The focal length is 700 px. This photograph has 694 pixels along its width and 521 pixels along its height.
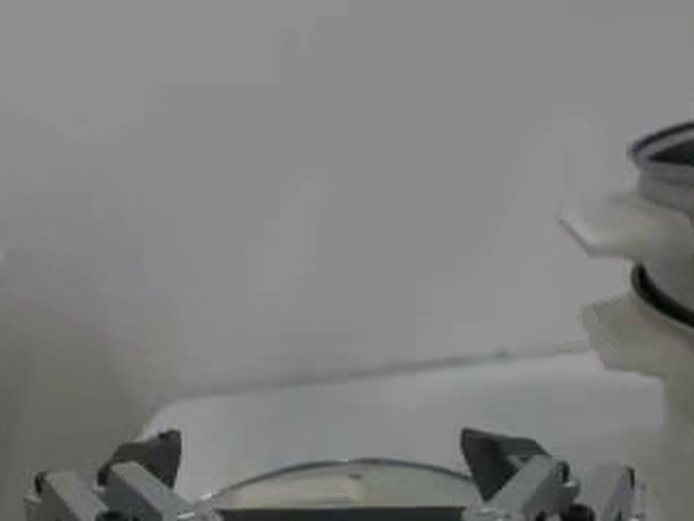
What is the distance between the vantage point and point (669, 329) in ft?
1.131

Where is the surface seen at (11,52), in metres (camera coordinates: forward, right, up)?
(0.672, -0.333, 0.206)

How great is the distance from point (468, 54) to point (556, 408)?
0.314 meters

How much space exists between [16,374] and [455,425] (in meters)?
0.488

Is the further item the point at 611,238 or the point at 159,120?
the point at 159,120

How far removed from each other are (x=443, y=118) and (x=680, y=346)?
36.2 cm

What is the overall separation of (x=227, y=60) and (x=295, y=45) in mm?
66

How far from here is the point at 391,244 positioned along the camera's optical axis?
2.242 feet

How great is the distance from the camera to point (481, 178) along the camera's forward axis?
662mm

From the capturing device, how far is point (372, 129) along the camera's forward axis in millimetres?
660

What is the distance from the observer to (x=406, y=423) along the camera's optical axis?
1.964 feet

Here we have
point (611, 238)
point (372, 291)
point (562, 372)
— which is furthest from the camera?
point (372, 291)

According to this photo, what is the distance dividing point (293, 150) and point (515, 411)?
30.8cm

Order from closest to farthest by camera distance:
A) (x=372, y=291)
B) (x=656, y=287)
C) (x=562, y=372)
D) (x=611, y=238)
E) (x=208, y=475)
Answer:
(x=611, y=238) → (x=656, y=287) → (x=208, y=475) → (x=562, y=372) → (x=372, y=291)

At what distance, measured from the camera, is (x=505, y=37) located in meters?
0.631

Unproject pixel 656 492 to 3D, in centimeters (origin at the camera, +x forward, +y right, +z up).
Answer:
(45.7, 19.5, -14.7)

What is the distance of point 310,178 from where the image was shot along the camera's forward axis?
2.216 feet

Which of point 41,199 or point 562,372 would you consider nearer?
point 562,372

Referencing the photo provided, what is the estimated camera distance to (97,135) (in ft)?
2.240

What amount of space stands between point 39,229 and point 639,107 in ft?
1.932

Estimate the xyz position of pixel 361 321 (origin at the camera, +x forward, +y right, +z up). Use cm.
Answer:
(70.4, 1.3, -6.1)

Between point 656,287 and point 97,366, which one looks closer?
point 656,287

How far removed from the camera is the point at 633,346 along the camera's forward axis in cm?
35.6
